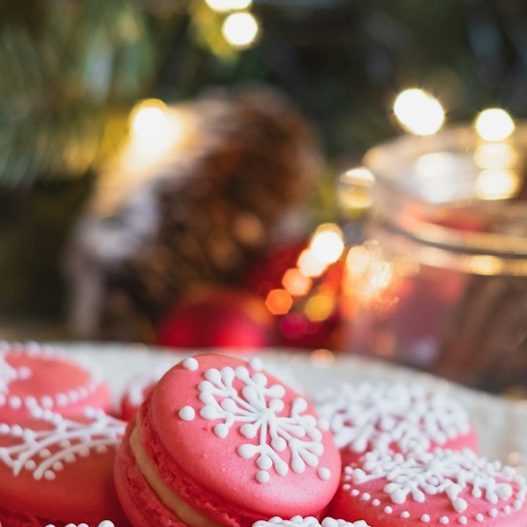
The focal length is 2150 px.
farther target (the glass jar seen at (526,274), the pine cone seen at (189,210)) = The pine cone
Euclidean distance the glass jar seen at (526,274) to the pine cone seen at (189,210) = 0.165 m
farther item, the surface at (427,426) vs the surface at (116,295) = The surface at (116,295)
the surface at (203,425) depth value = 0.448 m
